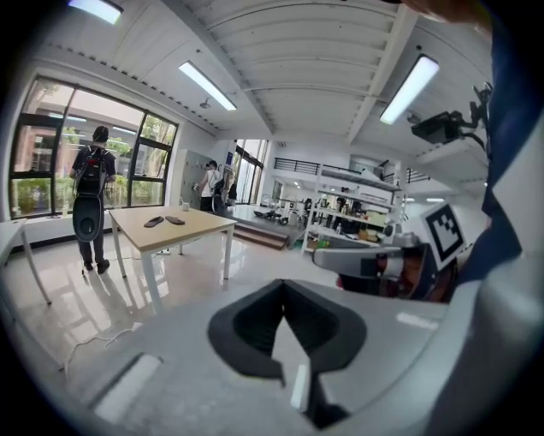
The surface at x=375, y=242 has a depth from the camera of 210 centimeters.
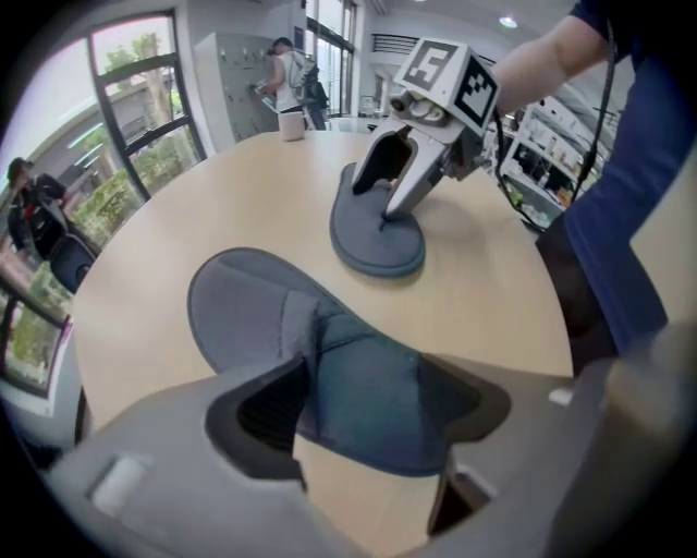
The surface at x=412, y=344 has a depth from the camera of 12 centimeters.
